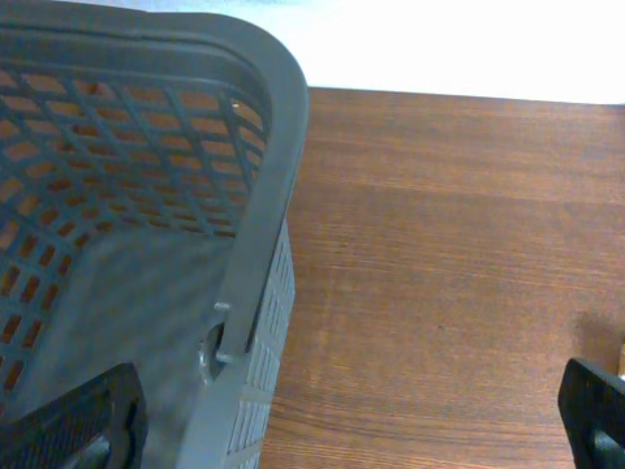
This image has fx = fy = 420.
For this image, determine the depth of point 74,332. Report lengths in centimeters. 43.2 centimeters.
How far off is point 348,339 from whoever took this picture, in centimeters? 43.3 centimeters.
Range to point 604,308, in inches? 16.1 inches.
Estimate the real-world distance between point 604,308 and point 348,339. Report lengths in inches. 10.6 inches.
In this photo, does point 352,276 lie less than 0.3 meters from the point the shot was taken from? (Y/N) N.
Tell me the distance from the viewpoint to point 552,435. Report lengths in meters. 0.370 meters.
